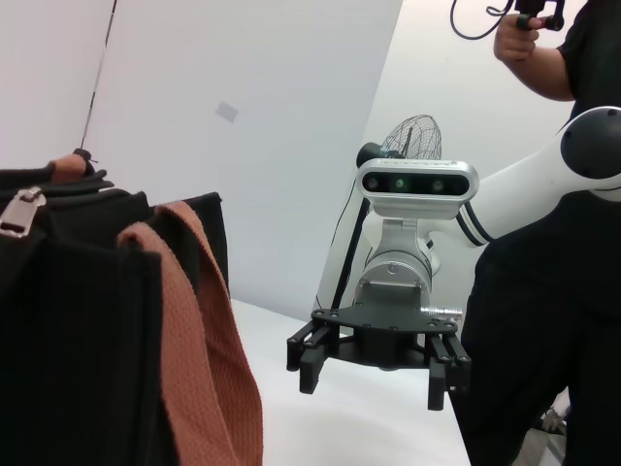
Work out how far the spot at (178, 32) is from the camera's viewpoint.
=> 85.5 cm or so.
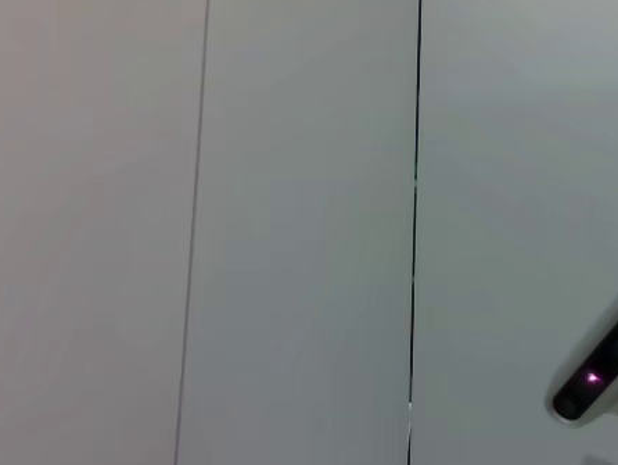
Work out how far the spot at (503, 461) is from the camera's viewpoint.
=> 85.7 cm or so.
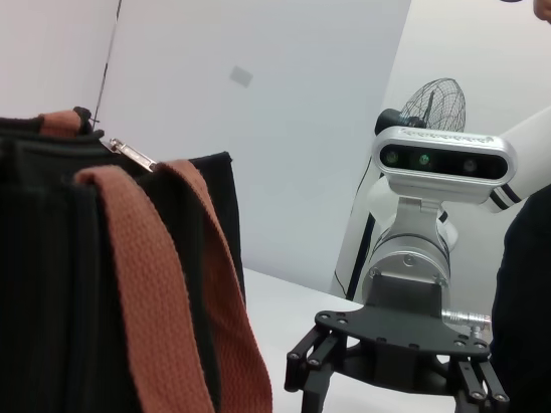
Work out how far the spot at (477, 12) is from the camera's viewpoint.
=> 199.2 cm or so.
